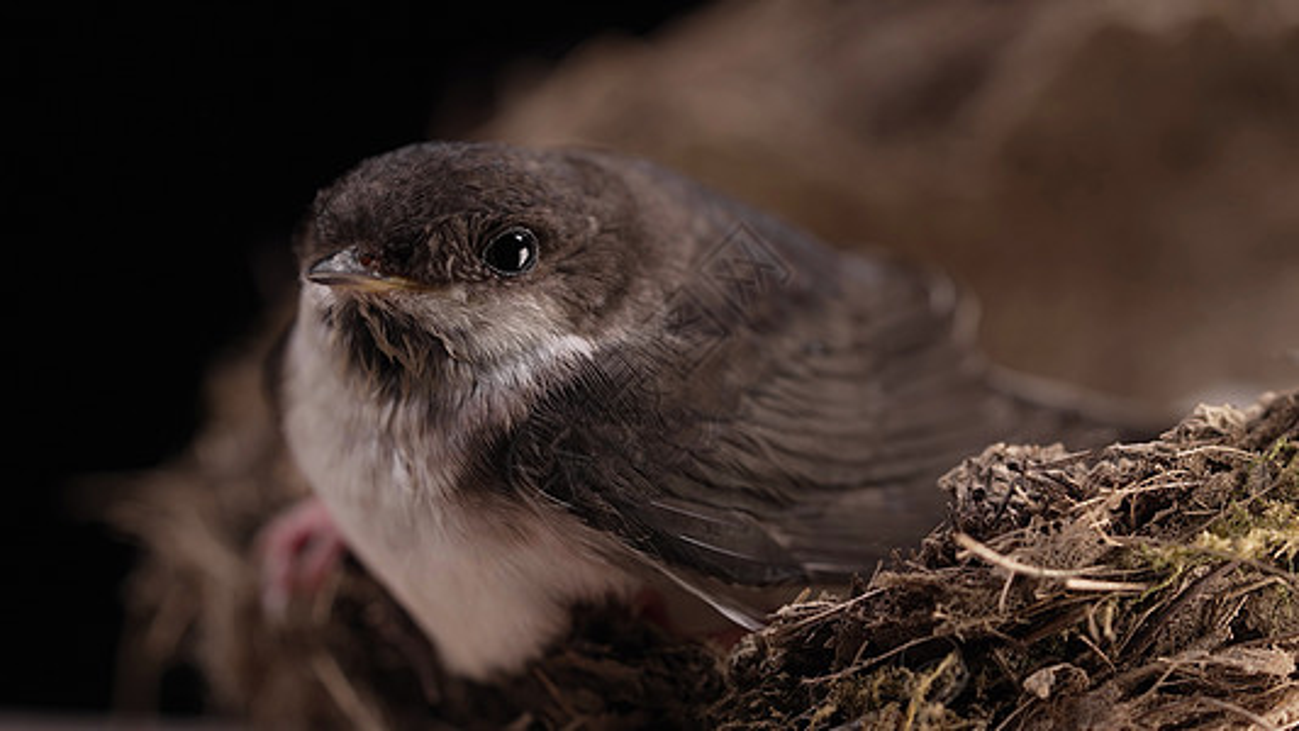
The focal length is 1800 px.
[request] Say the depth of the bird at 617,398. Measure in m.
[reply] about 0.168 m
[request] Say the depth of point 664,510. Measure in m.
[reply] about 0.167 m
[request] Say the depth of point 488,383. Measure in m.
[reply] about 0.170 m
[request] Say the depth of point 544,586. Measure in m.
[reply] about 0.175 m
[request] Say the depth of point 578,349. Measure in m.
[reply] about 0.171 m
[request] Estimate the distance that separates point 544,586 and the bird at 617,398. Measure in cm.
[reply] about 2.1 cm
